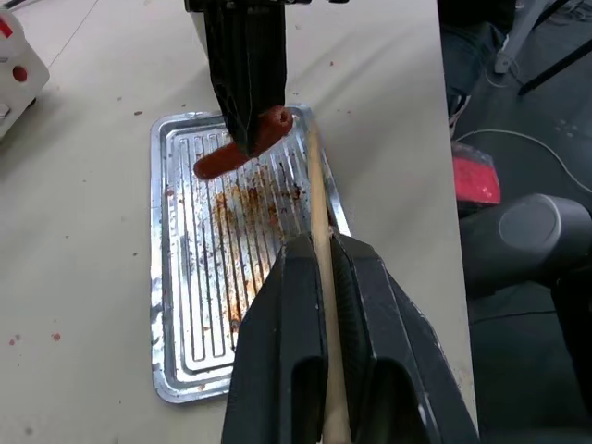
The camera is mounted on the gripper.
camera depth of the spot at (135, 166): 31.1 cm
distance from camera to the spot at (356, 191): 28.8 cm
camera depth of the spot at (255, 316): 6.7 cm
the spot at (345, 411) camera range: 6.7 cm
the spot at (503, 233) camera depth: 43.2 cm
